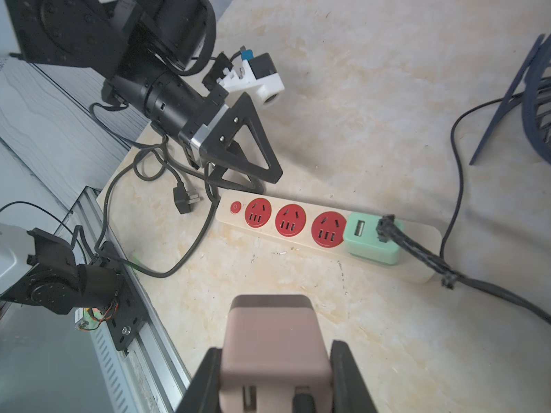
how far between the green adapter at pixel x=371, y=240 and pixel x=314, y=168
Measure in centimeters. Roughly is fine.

14 cm

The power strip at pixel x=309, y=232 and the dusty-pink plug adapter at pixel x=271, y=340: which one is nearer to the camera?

the dusty-pink plug adapter

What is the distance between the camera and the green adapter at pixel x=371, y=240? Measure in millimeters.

184 mm

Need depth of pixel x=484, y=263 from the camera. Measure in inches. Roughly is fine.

8 in

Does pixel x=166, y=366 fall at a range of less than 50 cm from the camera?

yes

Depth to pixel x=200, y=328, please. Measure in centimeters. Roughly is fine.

29 cm

